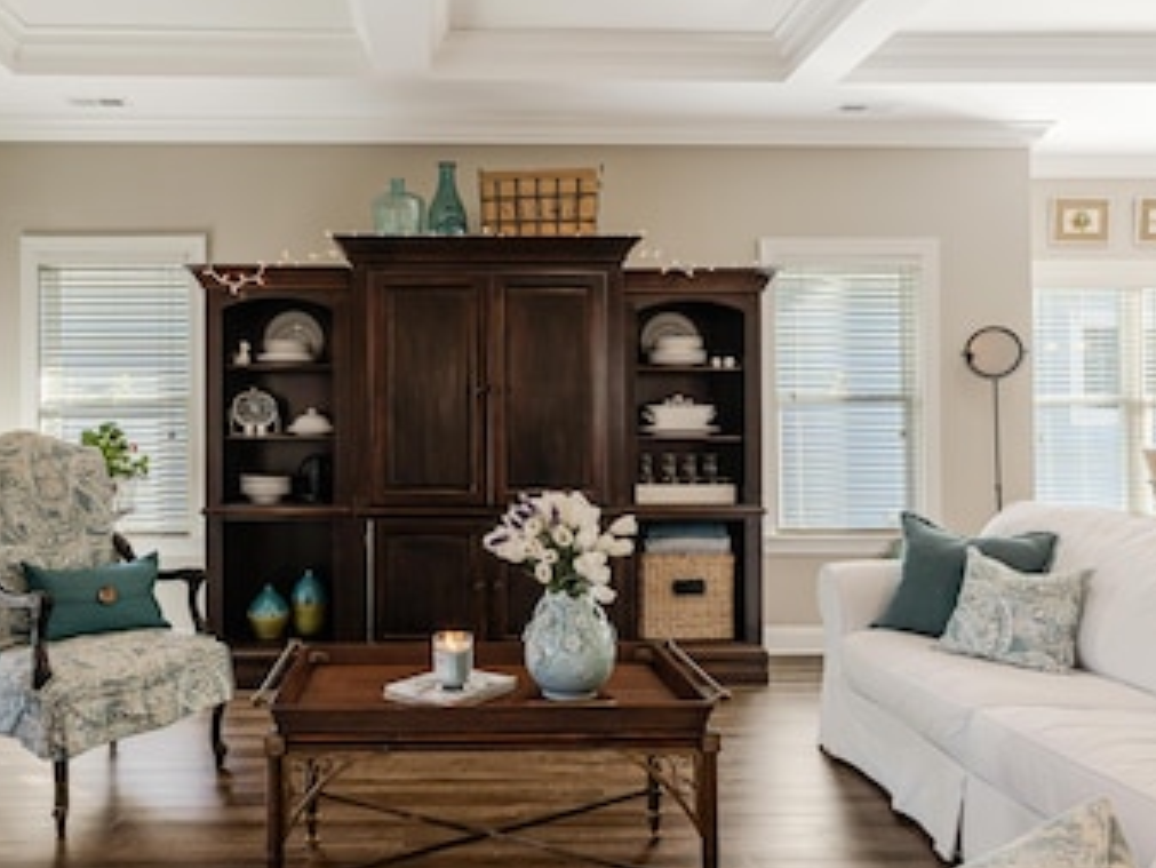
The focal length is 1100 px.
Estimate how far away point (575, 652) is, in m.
2.736
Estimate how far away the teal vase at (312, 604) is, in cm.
523.8
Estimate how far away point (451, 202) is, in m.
5.229
